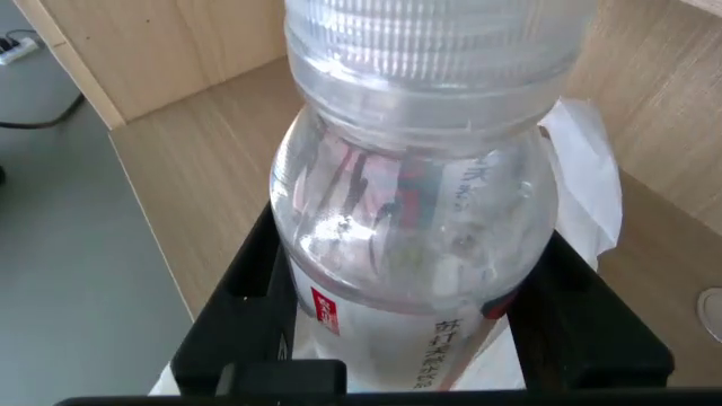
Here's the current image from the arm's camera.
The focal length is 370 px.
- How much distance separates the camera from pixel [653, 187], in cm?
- 35.4 cm
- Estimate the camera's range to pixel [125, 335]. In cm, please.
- 97.3 cm
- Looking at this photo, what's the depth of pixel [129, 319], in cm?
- 99.5 cm
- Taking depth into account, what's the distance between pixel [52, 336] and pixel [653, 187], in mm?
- 1314 mm
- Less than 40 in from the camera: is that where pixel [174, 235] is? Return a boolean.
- True
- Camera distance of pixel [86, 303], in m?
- 1.021 m
